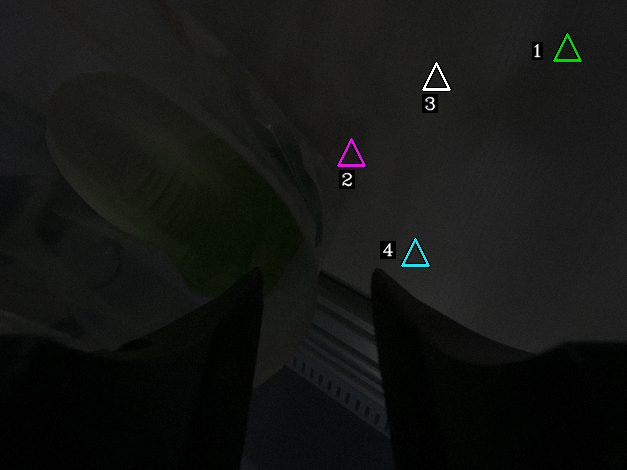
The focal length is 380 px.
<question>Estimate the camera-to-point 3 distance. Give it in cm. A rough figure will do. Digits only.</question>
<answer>22</answer>
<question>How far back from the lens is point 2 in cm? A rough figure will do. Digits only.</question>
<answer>28</answer>
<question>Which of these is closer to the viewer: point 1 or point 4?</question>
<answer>point 1</answer>
